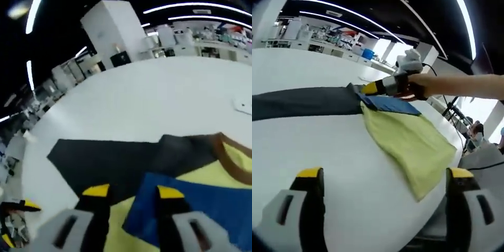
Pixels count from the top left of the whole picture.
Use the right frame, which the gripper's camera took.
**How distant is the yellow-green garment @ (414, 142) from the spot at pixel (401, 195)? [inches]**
Somewhere around 6.5 in.

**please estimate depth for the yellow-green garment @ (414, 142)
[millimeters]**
The camera is 286 mm from the yellow-green garment @ (414, 142).

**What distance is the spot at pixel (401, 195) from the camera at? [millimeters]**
The depth is 149 mm.

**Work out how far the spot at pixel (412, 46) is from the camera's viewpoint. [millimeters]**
I'd say 4828 mm.

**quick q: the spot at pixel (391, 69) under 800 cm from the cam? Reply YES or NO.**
YES.

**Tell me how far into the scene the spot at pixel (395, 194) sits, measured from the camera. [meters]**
The spot at pixel (395, 194) sits about 0.146 m away.

